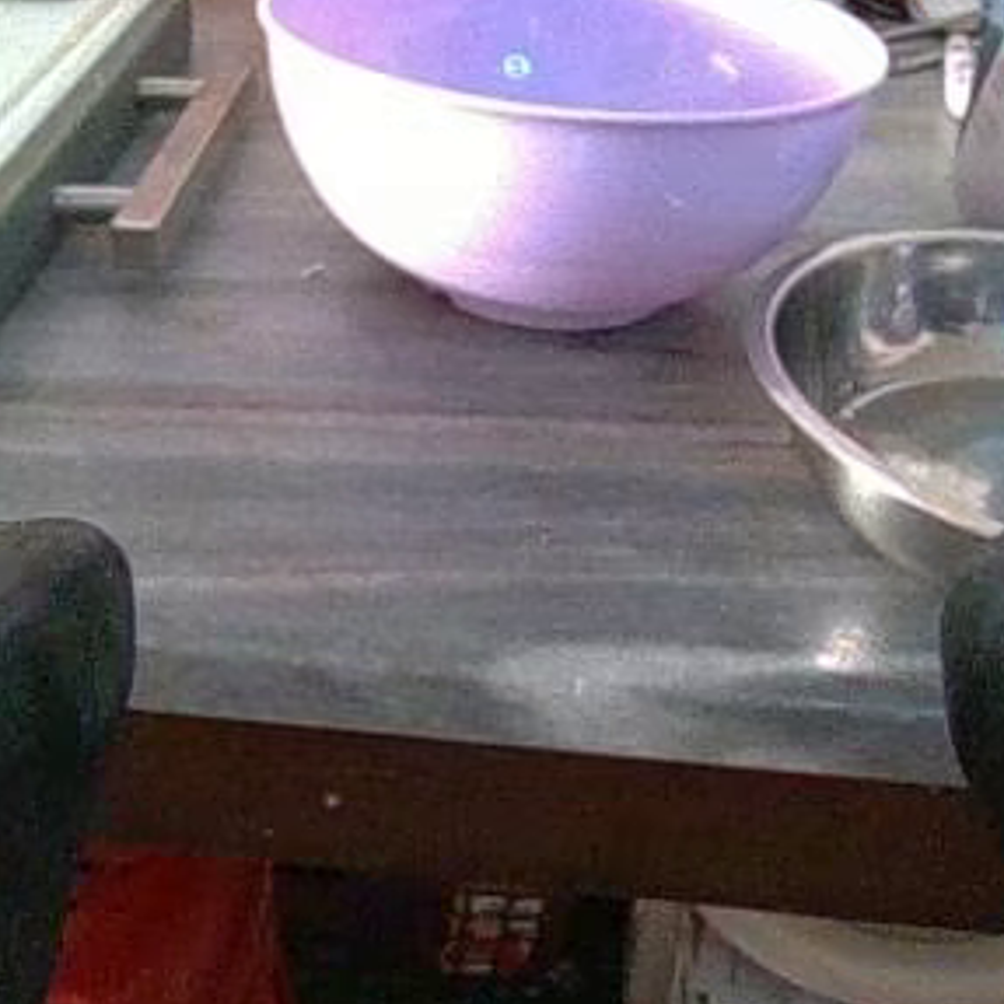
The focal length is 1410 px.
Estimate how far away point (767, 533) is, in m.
0.264
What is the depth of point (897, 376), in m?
0.302
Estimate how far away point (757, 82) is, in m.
0.352
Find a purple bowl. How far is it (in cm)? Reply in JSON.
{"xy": [561, 120], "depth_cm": 26.4}
